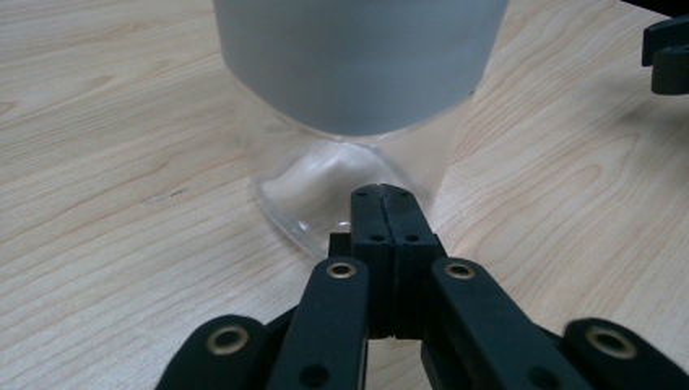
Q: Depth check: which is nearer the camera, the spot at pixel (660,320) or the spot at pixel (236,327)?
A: The spot at pixel (236,327) is in front.
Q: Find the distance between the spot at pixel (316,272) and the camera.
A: Looks like 7.5 centimeters.
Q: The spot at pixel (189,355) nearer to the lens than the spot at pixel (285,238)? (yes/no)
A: yes
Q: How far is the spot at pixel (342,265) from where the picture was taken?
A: The spot at pixel (342,265) sits about 7.8 centimeters away.
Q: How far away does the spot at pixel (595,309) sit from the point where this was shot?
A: The depth is 20.9 centimeters.
